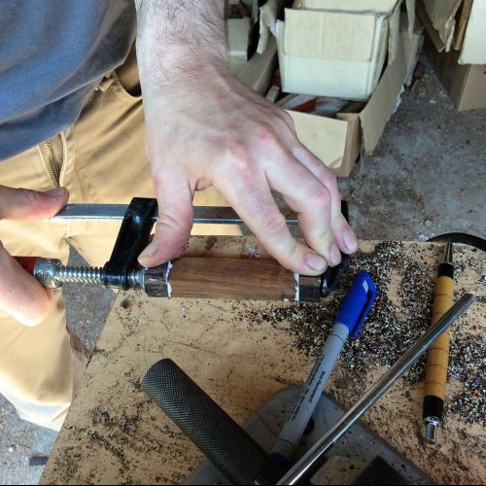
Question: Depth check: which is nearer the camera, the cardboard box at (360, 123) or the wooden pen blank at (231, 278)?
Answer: the wooden pen blank

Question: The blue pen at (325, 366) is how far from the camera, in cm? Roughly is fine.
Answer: 52 cm

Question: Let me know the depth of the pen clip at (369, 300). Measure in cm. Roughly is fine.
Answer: 56 cm

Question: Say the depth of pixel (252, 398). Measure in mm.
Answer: 523 mm

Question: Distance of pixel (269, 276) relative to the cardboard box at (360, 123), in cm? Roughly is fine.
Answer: 56 cm

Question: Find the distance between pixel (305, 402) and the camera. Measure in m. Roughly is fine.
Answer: 0.50 m

